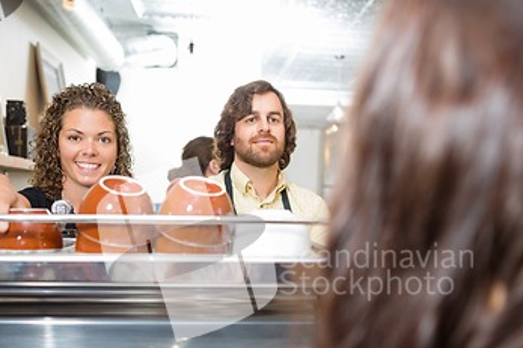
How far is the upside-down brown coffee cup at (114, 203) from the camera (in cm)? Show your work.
Endpoints: (78, 213), (153, 213)
True size ≈ 10.3 cm
Size in pixels = 153 − 78 = 75 px
Focal length ≈ 670 px
Distance from the camera = focal length × true size / size in pixels = 670 × 10.3 / 75 = 92.0 cm
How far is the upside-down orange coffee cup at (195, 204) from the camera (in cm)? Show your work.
Endpoints: (159, 213), (233, 213)
True size ≈ 10.2 cm
Size in pixels = 233 − 159 = 74 px
Distance from the camera = focal length × true size / size in pixels = 670 × 10.2 / 74 = 92.4 cm
